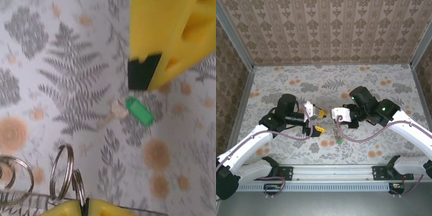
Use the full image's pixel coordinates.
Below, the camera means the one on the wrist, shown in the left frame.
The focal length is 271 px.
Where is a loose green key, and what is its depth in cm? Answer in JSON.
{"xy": [138, 111], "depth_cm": 37.0}
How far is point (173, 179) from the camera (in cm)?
36.5
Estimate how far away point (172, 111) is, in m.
0.392
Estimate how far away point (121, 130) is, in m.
0.361
